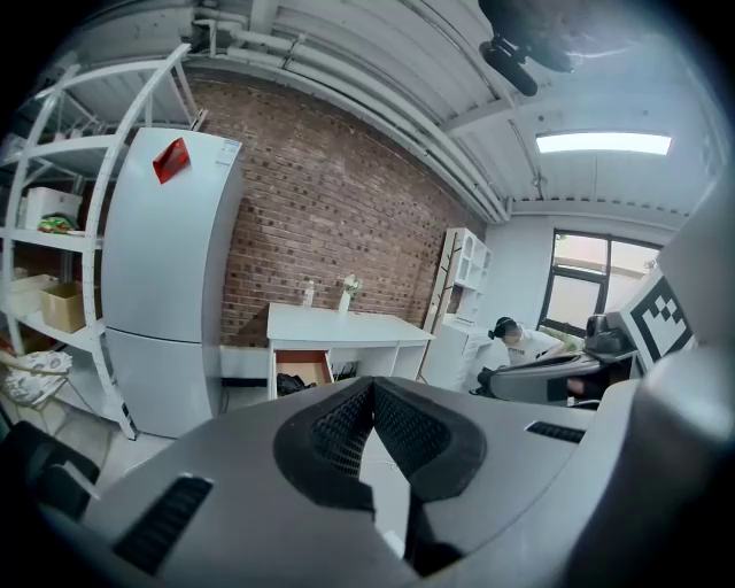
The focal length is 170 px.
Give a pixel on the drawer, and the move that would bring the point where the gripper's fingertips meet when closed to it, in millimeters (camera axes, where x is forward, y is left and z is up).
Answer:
(302,370), offset (771, 384, -381)

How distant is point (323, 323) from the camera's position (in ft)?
3.514

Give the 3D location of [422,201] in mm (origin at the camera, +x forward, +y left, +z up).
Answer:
(1797, -582, 1026)

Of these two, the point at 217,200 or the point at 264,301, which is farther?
the point at 264,301

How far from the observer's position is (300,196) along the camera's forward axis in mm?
1152

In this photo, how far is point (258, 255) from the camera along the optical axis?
1.087 meters

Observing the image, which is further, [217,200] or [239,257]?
[239,257]

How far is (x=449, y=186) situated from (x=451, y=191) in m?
0.075

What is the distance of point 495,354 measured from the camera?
86.73 inches

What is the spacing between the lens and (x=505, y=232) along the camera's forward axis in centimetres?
239.2

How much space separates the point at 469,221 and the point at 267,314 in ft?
9.519

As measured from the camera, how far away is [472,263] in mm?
2054

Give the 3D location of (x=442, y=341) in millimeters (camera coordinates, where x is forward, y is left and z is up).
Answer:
(1808, -799, -550)

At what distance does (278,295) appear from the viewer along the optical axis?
1.216 m

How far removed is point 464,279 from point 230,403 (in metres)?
2.576

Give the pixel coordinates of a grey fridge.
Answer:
(170, 287)

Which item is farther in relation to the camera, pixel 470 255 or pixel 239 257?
pixel 470 255

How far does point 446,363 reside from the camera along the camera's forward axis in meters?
1.740

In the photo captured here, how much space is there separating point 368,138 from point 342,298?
4.884 ft
